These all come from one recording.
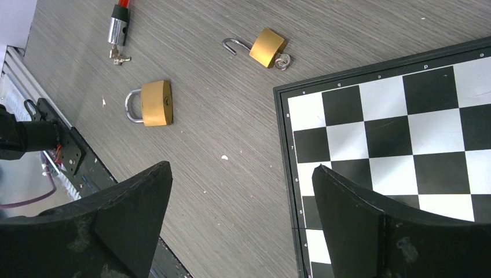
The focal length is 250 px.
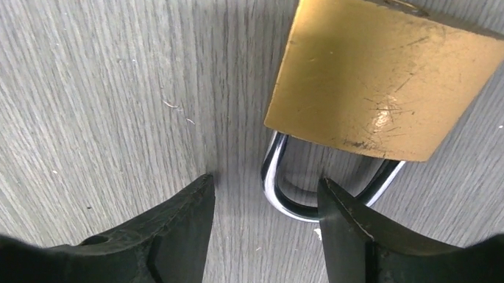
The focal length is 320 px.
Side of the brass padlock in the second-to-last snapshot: left.
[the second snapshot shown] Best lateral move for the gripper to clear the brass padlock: left.
